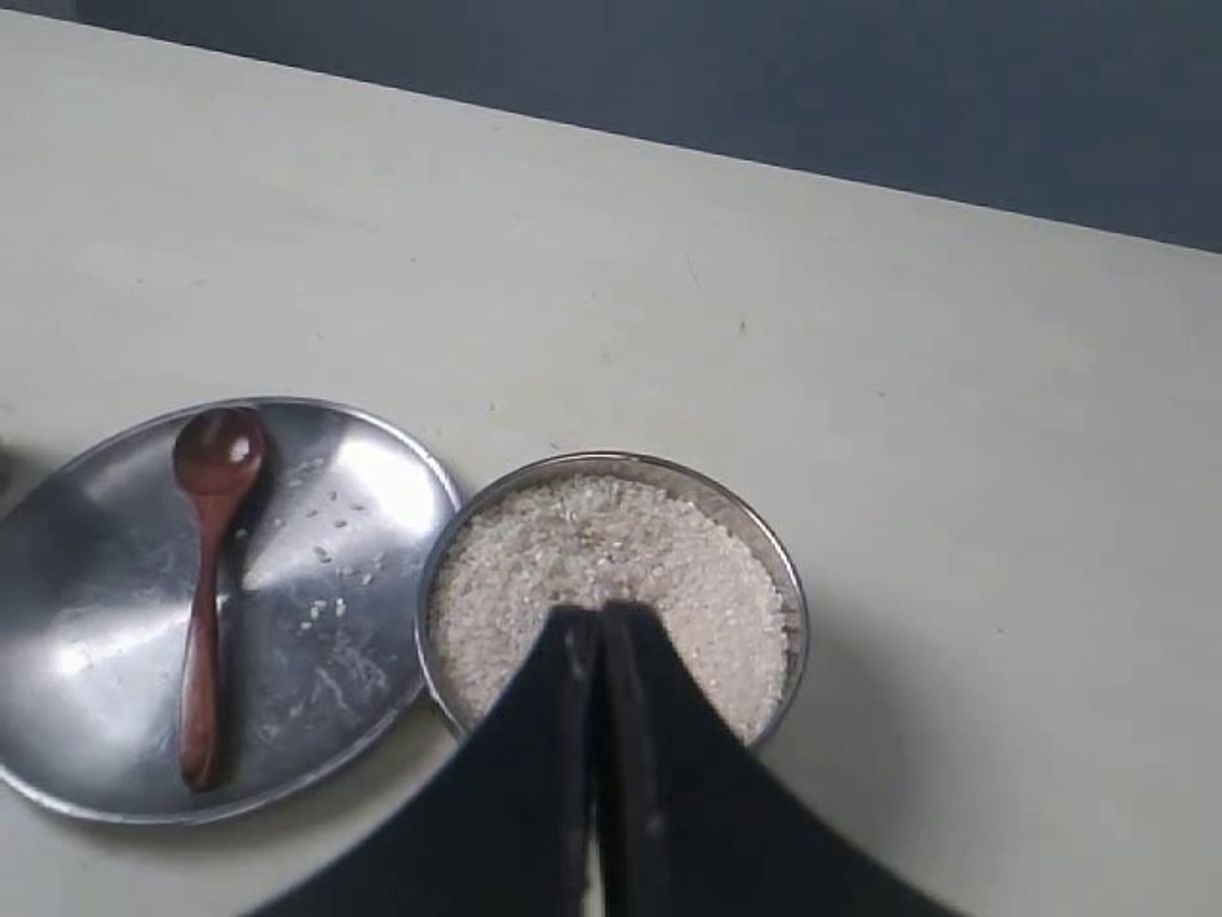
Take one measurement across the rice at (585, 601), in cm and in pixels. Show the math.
Physical span: about 12.6 cm
Edge pixels: (435, 591), (781, 615)
Span in pixels = sqrt((781 - 435)^2 + (615 - 591)^2) = 347 px
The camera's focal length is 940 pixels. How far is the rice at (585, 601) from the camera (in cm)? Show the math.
Distance = focal length * physical span / span in pixels = 940 * 12.6 / 347 = 34.1 cm
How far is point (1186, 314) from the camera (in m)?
0.574
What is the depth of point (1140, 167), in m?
0.848
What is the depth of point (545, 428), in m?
0.477
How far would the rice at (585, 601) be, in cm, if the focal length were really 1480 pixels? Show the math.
Distance = focal length * physical span / span in pixels = 1480 * 12.6 / 347 = 53.7 cm
